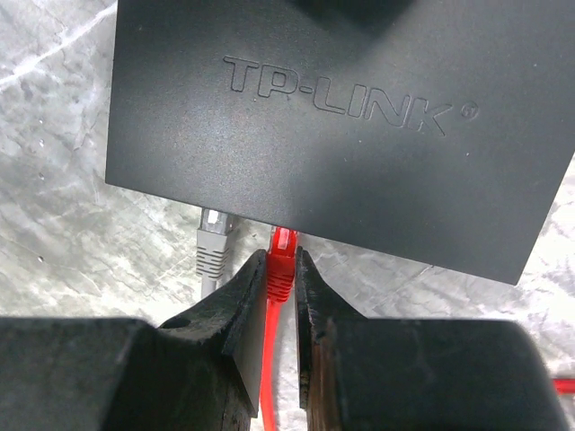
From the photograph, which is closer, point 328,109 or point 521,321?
point 328,109

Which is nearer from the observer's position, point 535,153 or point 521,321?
point 535,153

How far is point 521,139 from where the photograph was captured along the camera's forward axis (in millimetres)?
113

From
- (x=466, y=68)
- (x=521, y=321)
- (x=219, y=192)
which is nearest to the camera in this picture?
(x=466, y=68)

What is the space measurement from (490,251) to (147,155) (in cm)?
12.9

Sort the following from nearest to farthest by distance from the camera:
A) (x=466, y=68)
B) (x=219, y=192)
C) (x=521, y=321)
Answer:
(x=466, y=68) < (x=219, y=192) < (x=521, y=321)

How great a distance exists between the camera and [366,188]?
0.407ft

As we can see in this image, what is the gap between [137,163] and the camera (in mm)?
134

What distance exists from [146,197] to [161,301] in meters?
0.053

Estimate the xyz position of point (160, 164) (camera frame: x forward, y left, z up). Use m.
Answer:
(0.133, 0.050, 0.018)

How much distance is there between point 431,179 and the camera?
0.120 metres

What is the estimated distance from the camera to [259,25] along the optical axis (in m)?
0.116

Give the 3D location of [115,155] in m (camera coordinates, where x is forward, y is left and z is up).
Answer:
(0.134, 0.068, 0.022)

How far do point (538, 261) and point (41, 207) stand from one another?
230 millimetres

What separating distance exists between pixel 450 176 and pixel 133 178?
0.381 feet

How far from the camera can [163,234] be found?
0.549 ft

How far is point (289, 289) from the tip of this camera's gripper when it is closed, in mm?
14

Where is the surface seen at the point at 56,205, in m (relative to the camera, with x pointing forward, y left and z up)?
(0.172, 0.117, 0.004)

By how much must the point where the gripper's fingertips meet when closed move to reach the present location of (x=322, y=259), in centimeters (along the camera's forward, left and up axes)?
(1.0, -1.8, -0.2)

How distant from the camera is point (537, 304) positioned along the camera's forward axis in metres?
0.151

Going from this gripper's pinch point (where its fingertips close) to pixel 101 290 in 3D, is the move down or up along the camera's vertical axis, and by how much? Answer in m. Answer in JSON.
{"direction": "down", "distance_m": 0.021}

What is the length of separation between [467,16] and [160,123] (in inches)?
4.24

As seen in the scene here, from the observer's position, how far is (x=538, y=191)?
0.382 feet

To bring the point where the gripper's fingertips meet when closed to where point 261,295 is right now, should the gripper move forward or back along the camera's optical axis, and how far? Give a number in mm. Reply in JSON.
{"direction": "back", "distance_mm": 36}

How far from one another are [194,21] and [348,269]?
4.50 inches

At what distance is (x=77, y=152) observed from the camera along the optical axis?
16.3cm

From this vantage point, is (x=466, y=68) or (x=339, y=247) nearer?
(x=466, y=68)
